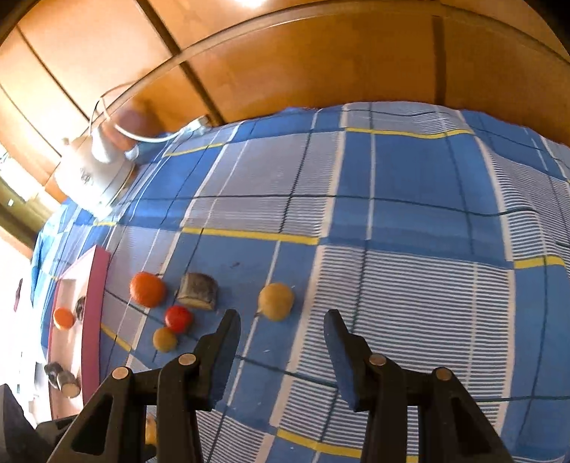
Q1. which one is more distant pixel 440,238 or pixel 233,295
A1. Pixel 233,295.

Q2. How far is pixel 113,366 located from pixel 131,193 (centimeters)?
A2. 31.6 cm.

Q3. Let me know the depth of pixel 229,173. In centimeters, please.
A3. 28.9 cm.

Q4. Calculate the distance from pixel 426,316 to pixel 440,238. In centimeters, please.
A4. 6.6 cm.

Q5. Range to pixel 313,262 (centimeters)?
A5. 18.7 cm.

